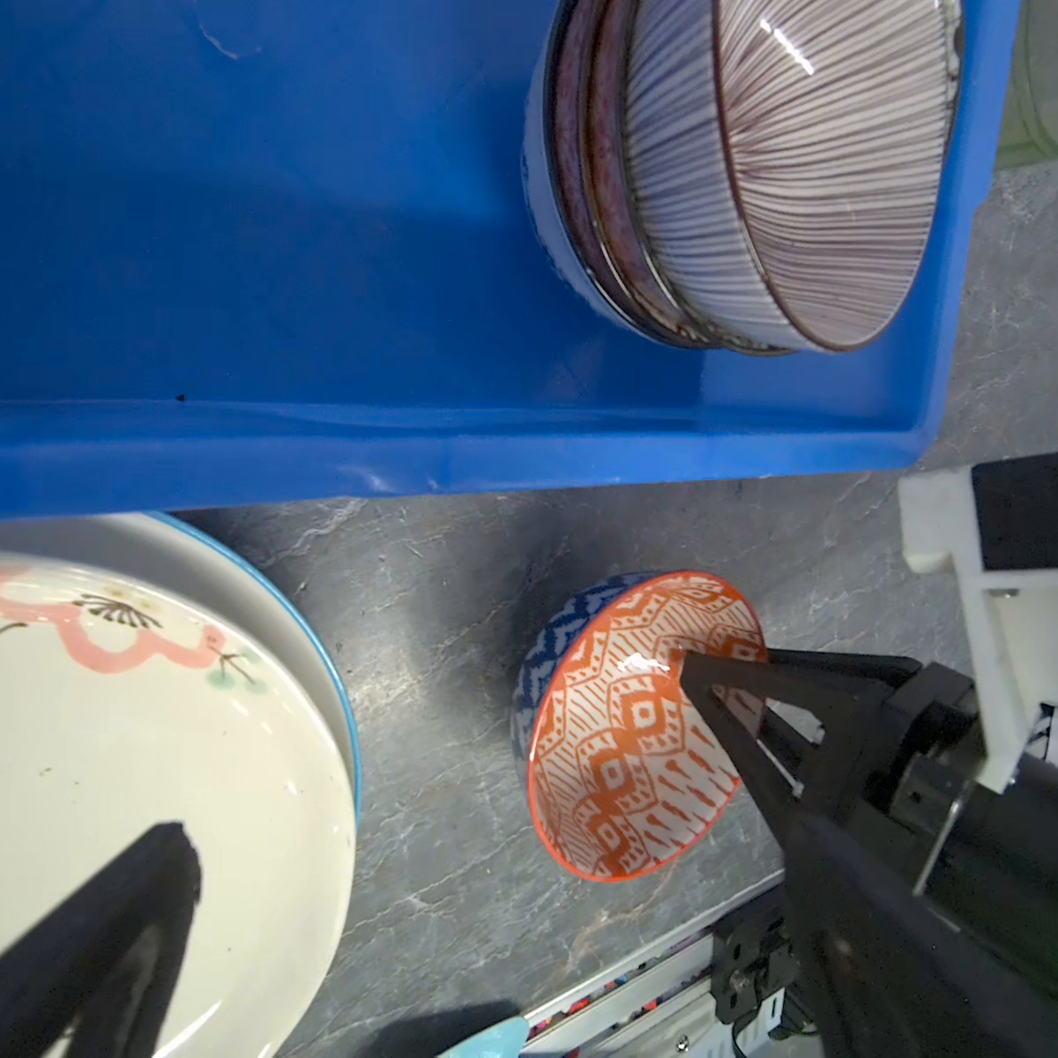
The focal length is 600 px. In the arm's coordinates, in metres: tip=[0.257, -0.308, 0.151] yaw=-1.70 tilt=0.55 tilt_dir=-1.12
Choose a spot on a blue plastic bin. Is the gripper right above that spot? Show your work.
Blue plastic bin: at (262, 441)
Spot straight below the gripper: (320, 645)
Gap right in the image: about -0.022 m
Gap up in the image: about 0.061 m
Image right, in the arm's axes = (cos(yaw), sin(yaw)) = (cos(-1.70), sin(-1.70)) = (-0.129, -0.992)
Image up, in the arm's axes = (-sin(yaw), cos(yaw)) = (0.992, -0.129)
Move = gap right * image right + gap up * image up = -0.022 * (-0.129, -0.992) + 0.061 * (0.992, -0.129) = (0.063, 0.014) m
New position = tip + move = (0.257, -0.308) + (0.063, 0.014) = (0.320, -0.294) m
Distance to move = sqrt(0.063^2 + 0.014^2) = 0.065 m
Lined up (within 0.02 m)? 0.065 >= 0.02, so no
